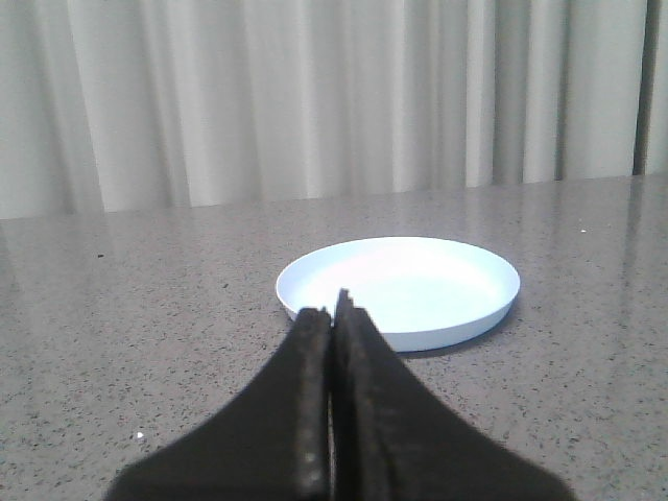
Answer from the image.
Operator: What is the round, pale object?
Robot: A shallow bowl or plate
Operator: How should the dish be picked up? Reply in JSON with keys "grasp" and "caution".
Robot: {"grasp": "Pinch the rim from above, with one finger inside and one outside", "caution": "Grip gently and keep it level while lifting"}
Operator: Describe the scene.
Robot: An empty, pale, shallow dish sits on a speckled grey-brown surface. Behind it hangs a light, pleated curtain or similar backdrop. Dark gripper fingers reach in from the bottom of the view.
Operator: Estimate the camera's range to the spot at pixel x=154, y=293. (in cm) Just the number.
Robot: 45.1
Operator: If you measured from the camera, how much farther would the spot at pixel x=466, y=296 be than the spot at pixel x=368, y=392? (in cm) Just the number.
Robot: 32.1
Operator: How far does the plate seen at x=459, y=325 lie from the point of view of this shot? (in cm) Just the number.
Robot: 32.0
